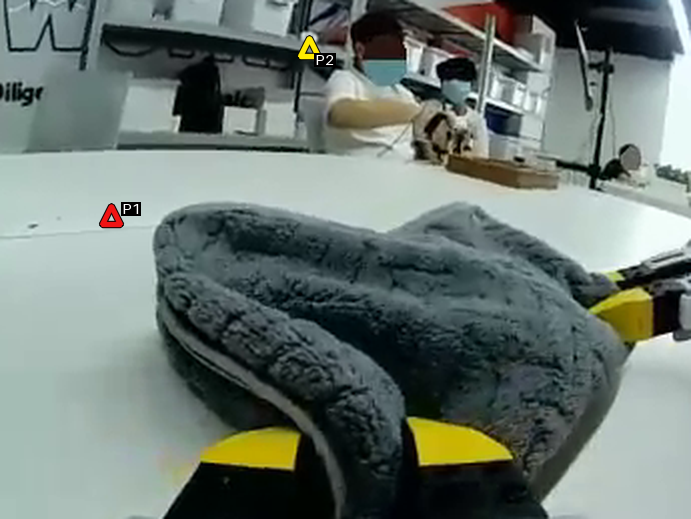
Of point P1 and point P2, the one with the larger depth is point P2.
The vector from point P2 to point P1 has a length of 208 cm.
